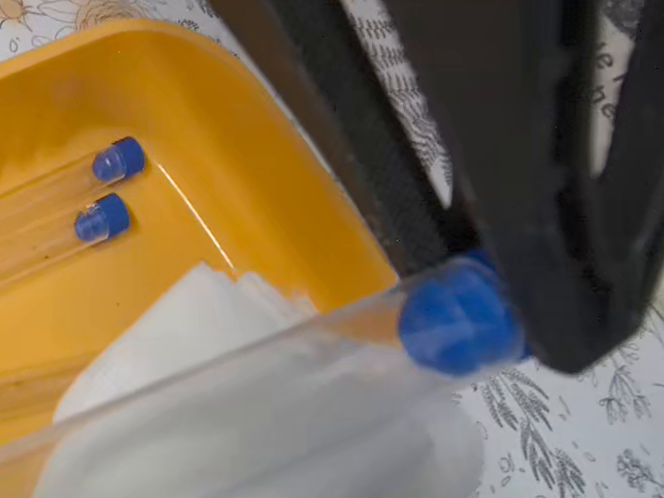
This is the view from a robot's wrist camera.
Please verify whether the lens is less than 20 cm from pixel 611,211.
Yes
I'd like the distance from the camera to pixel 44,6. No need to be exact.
Approx. 29 cm
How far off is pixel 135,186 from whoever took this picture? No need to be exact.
Approx. 28 cm
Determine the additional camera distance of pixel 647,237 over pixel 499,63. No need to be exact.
Approx. 3 cm
